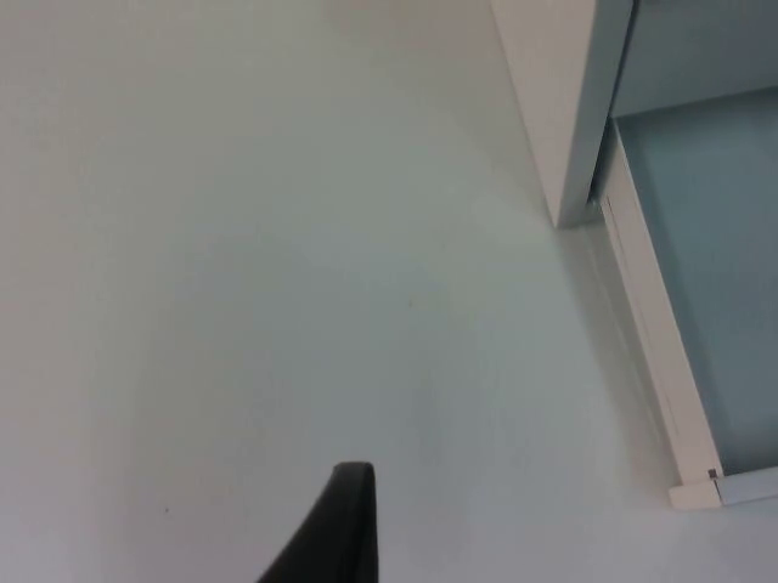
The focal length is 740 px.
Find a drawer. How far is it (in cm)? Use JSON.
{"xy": [689, 170], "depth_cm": 40.9}
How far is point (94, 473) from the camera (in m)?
0.42
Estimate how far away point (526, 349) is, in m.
0.42
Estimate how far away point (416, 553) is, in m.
0.38
